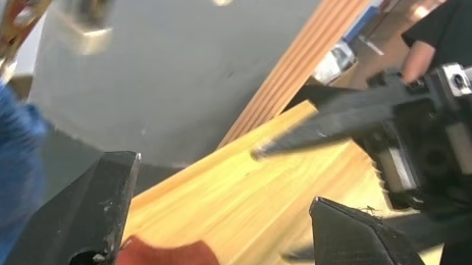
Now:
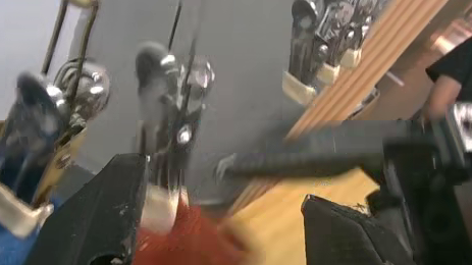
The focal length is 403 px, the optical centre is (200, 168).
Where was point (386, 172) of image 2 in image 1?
moved
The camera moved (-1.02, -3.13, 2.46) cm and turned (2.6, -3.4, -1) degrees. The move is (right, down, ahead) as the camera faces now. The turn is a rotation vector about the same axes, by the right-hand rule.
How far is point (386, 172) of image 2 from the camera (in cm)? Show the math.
Match in image 1: it moved, so can't triangulate
Estimated depth ≈ 14.6 cm
